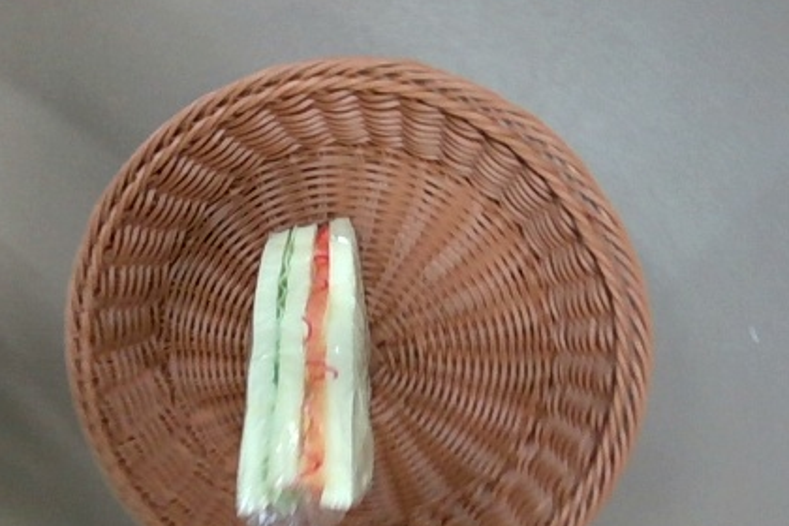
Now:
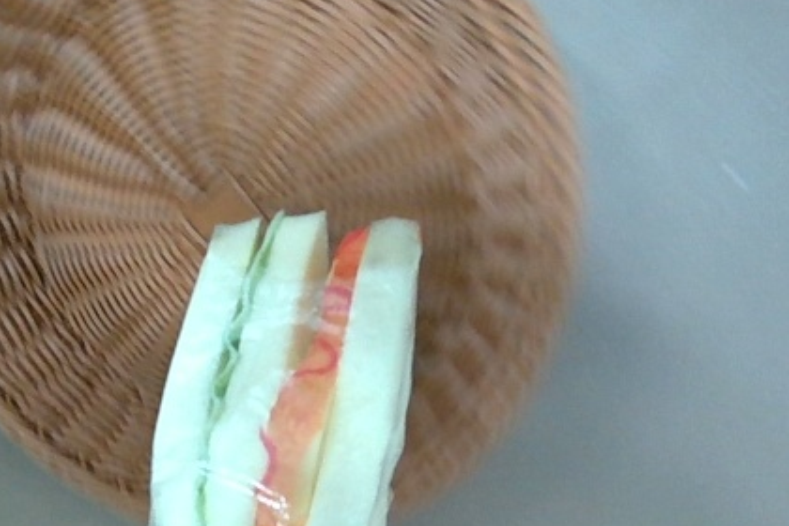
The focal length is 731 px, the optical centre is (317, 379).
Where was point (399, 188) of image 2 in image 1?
[491, 334]
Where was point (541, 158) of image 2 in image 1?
[620, 328]
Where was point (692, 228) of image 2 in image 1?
[719, 369]
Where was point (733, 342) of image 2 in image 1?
[750, 457]
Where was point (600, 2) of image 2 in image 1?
[652, 201]
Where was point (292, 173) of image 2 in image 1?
[403, 319]
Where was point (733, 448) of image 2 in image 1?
out of view
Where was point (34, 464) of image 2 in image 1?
out of view
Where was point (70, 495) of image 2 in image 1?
out of view
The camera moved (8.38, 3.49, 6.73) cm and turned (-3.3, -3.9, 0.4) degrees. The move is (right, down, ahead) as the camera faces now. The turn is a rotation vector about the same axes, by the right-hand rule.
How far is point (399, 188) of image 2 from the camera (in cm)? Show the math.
Same point in image 1: (491, 334)
Lens distortion: small
Corrected for the turn = (491, 334) rotated by (3.3, 3.9, -0.4) degrees = (545, 289)
Shift in x = 545 − 399 = 146 px
Pixels from centre = 545 − 317 = 228 px
Depth = (focal length × move right − pixels from centre × move ahead) ÷ shift = (731 × 8.38 − 228 × 6.73) ÷ 146 = (6125.78 − 1534.44) ÷ 146 = 4591.34 ÷ 146 = 31.4 cm
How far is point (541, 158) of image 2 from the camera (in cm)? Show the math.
Same point in image 1: (620, 328)
Lens distortion: small
Corrected for the turn = (620, 328) rotated by (3.3, 3.9, -0.4) degrees = (682, 281)
Shift in x = 682 − 541 = 141 px
Pixels from centre = 682 − 317 = 365 px
Depth = (focal length × move right − pixels from centre × move ahead) ÷ shift = (731 × 8.38 − 365 × 6.73) ÷ 141 = (6125.78 − 2456.45) ÷ 141 = 3669.33 ÷ 141 = 26.0 cm
